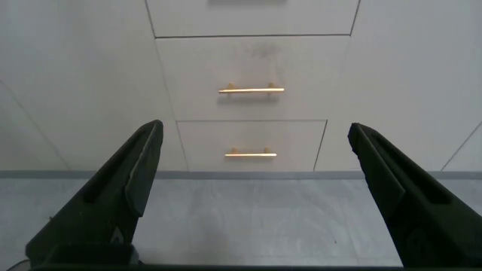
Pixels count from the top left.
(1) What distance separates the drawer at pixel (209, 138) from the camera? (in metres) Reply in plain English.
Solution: 0.669 meters or so.
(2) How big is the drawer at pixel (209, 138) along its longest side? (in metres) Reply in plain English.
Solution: It's 0.374 meters long.
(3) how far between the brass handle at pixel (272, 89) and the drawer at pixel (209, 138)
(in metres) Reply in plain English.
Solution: Roughly 0.225 meters.
